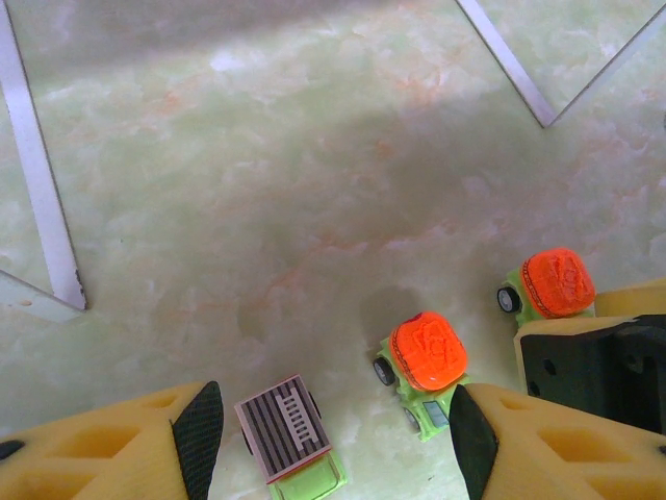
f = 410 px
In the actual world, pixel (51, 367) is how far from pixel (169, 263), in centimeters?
6.6 cm
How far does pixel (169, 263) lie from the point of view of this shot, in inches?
7.8 in
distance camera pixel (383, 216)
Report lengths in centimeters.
21.8 cm
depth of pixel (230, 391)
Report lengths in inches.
7.1 in
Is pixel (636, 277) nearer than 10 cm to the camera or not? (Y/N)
N
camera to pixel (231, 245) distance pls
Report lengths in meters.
0.204 m
